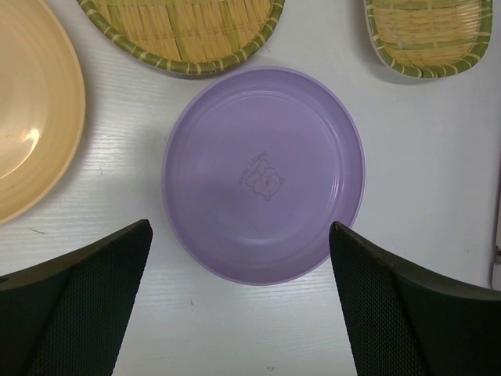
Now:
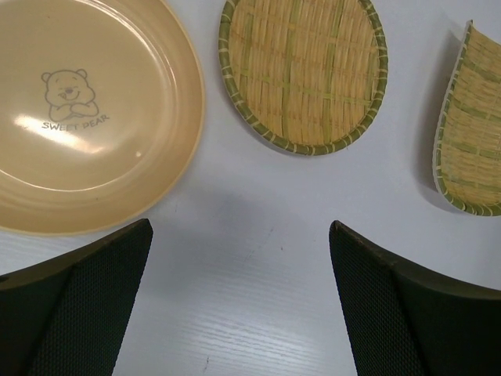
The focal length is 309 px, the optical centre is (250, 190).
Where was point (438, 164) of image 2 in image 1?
[375, 33]
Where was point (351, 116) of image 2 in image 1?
[257, 11]
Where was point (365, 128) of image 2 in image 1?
[275, 20]
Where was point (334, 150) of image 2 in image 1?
[246, 56]
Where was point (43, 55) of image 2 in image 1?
out of view
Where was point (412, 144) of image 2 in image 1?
[346, 22]
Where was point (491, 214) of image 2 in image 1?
[455, 71]
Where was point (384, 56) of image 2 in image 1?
out of view
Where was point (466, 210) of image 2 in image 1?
[423, 76]
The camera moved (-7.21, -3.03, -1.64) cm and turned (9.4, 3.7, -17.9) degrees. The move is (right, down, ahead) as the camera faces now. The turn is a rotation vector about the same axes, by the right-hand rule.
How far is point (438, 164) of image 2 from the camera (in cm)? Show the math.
In image 1: (375, 33)
Lens distortion: small
Without the rotation = (375, 33) rotated by (-9.4, -3.7, 17.9) degrees = (377, 133)
Parallax in x = 377 − 438 = -61 px
Pixels from centre = 377 − 250 = 127 px
Depth = (focal length × move right − pixels from centre × move ahead) / parallax = (309 × (-7.21) − 127 × (-1.64)) / (-61) = (-2227.89 − (-208.28)) / (-61) = -2019.61 / (-61) = 33.1 cm
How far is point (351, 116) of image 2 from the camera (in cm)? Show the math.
In image 1: (257, 11)
Lens distortion: small
Without the rotation = (257, 11) rotated by (-9.4, -3.7, 17.9) degrees = (281, 80)
Parallax in x = 281 − 351 = -70 px
Pixels from centre = 281 − 250 = 31 px
Depth = (focal length × move right − pixels from centre × move ahead) / parallax = (309 × (-7.21) − 31 × (-1.64)) / (-70) = (-2227.89 − (-50.84)) / (-70) = -2177.05 / (-70) = 31.1 cm
